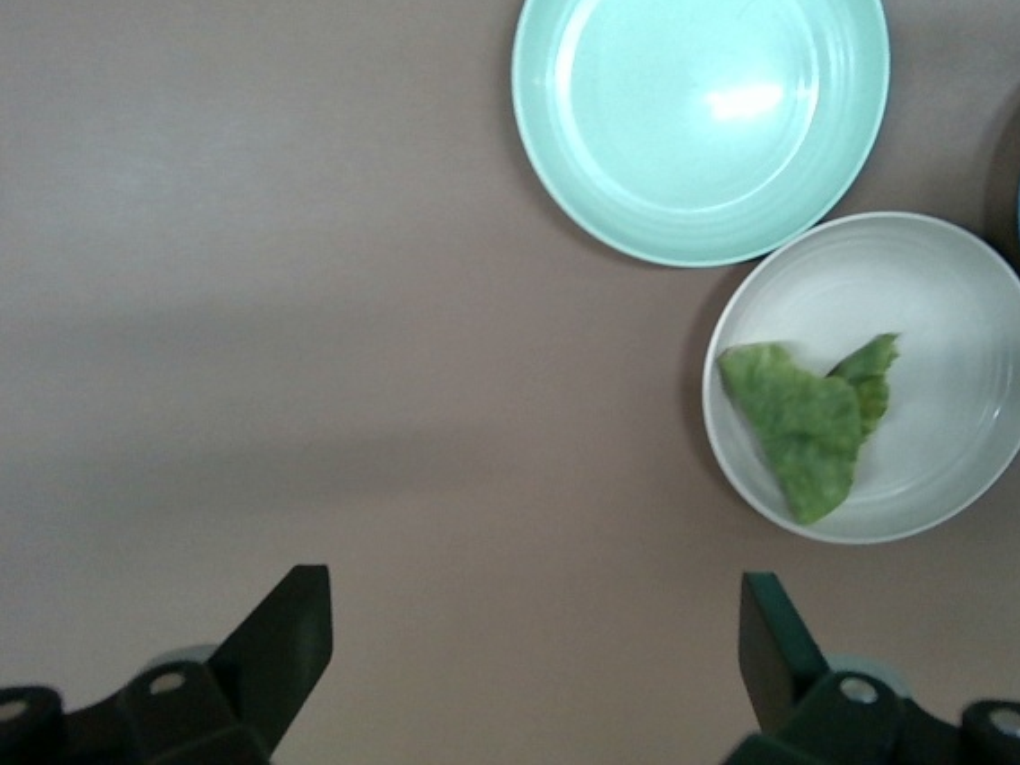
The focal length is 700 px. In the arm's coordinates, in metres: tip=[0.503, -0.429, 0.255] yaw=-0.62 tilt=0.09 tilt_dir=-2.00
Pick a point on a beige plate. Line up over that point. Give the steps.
Beige plate: at (970, 352)
Going straight down, the gripper lands at: (555, 369)
Offset right in the picture: about 0.248 m
Offset up in the picture: about 0.006 m
Picture right, in the arm's axes = (cos(yaw), sin(yaw)) = (cos(-0.62), sin(-0.62)) = (0.814, -0.581)
Picture up, in the arm's axes = (-sin(yaw), cos(yaw)) = (0.581, 0.814)
Move = offset right * picture right + offset up * picture up = 0.248 * (0.814, -0.581) + 0.006 * (0.581, 0.814) = (0.205, -0.139) m
Goal = tip + move = (0.503, -0.429) + (0.205, -0.139) = (0.708, -0.568) m
Length of the move = sqrt(0.205^2 + (-0.139)^2) = 0.248 m
Lined up before moving (within 0.02 m)? 0.248 >= 0.02, so no
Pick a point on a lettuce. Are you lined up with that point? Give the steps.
Lettuce: at (812, 421)
Going straight down, the gripper lands at: (555, 369)
Offset right in the picture: about 0.145 m
Offset up in the picture: about -0.026 m
Picture right, in the arm's axes = (cos(yaw), sin(yaw)) = (cos(-0.62), sin(-0.62)) = (0.814, -0.581)
Picture up, in the arm's axes = (-sin(yaw), cos(yaw)) = (0.581, 0.814)
Move = offset right * picture right + offset up * picture up = 0.145 * (0.814, -0.581) + (-0.026) * (0.581, 0.814) = (0.103, -0.105) m
Goal = tip + move = (0.503, -0.429) + (0.103, -0.105) = (0.606, -0.534) m
Length of the move = sqrt(0.103^2 + (-0.105)^2) = 0.147 m
Lined up (within 0.02 m)? 0.147 >= 0.02, so no
